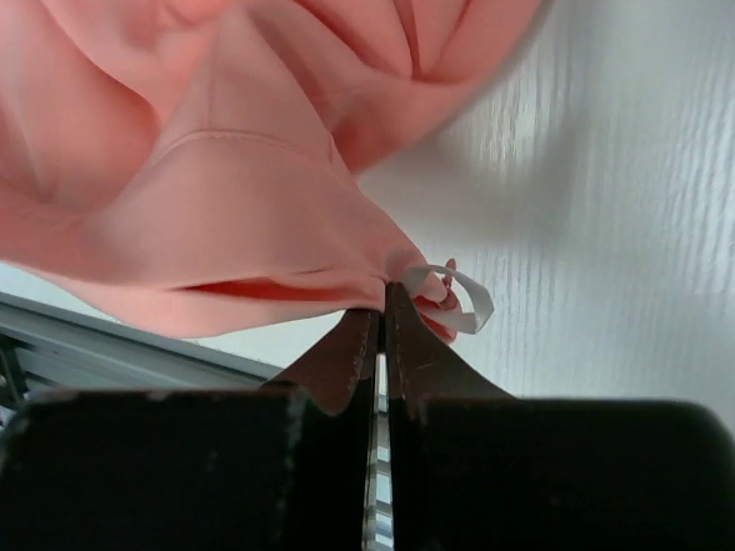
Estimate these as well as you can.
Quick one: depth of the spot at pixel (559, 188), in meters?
0.175 m

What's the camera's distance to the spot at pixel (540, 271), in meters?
0.191 m

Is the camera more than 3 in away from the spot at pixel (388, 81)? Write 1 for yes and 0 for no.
1

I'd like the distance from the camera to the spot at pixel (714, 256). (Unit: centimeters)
16.1 cm

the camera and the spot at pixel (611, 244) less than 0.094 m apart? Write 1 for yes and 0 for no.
0

